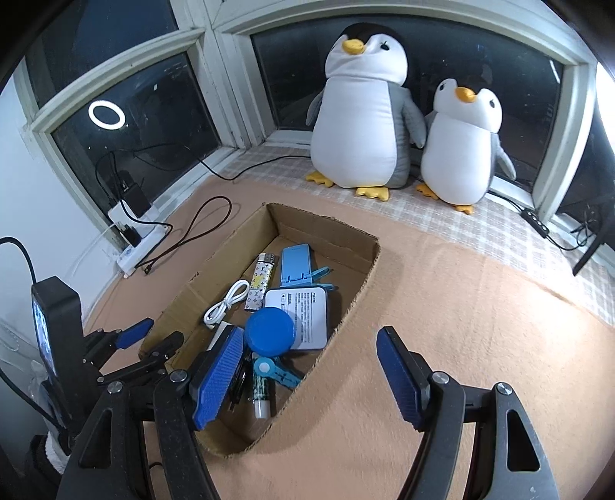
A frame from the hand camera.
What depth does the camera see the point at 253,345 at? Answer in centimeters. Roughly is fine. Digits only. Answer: 22
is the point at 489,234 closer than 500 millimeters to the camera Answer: Yes.
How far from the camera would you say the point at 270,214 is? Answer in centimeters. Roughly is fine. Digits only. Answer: 32
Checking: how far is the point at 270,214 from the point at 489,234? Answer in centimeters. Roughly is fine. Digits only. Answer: 34
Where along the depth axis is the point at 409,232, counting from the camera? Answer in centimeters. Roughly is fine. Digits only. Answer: 32
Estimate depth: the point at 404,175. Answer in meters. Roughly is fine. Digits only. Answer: 0.35
